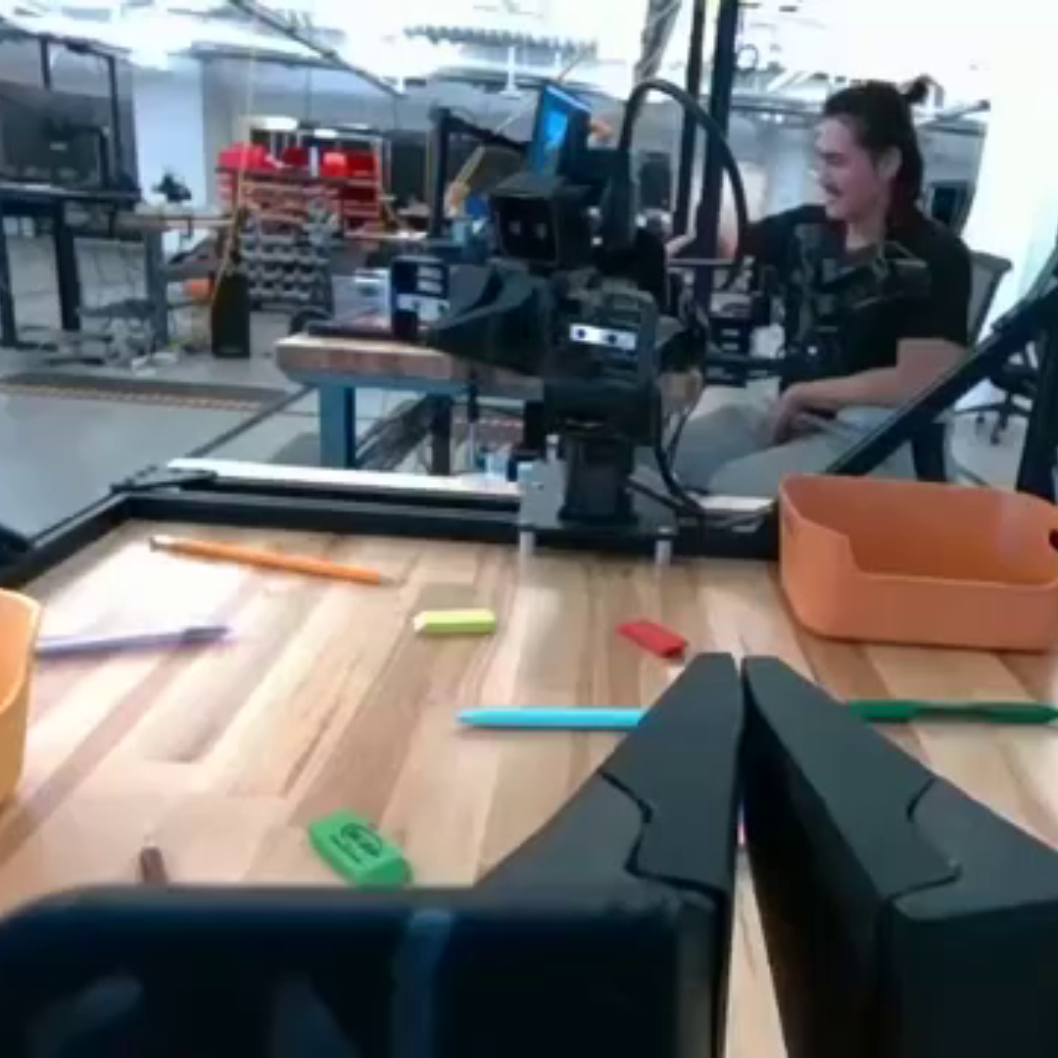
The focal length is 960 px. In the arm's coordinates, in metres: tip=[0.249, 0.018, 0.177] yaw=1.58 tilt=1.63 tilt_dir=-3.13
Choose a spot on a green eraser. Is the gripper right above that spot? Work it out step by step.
Green eraser: at (362, 856)
Going straight down, the gripper lands: below the image
Gap right in the image ≈ -0.116 m
Gap up in the image ≈ 0.221 m
Image right, in the arm's axes = (cos(yaw), sin(yaw)) = (cos(1.58), sin(1.58)) = (-0.009, 1.000)
Image up, in the arm's axes = (-sin(yaw), cos(yaw)) = (-1.000, -0.009)
Move = gap right · image right + gap up · image up = -0.116 · (-0.009, 1.000) + 0.221 · (-1.000, -0.009) = (-0.220, -0.118) m
Target = tip + move = (0.249, 0.018) + (-0.220, -0.118) = (0.029, -0.100) m
Length of the move = √((-0.220)² + (-0.118)²) = 0.250 m
Lined up (within 0.02 m)? 0.250 ≥ 0.02, so no
